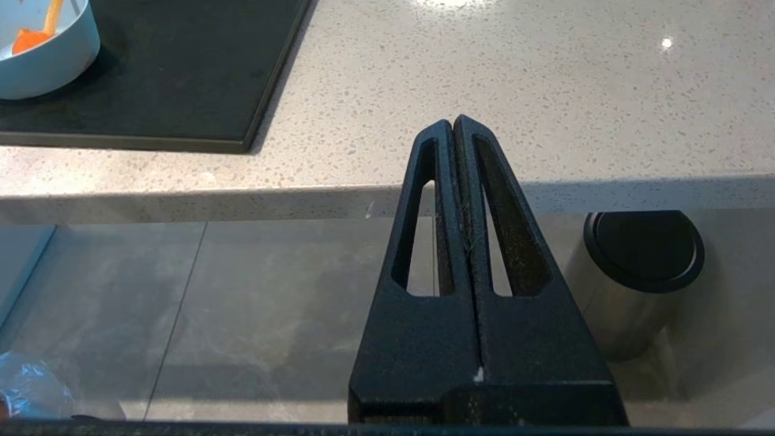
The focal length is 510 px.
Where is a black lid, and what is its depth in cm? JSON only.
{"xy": [644, 243], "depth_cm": 81.1}
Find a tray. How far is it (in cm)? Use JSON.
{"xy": [198, 20], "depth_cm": 44.3}
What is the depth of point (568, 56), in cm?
39.1
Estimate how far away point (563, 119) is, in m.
0.350
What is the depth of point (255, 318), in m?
1.060
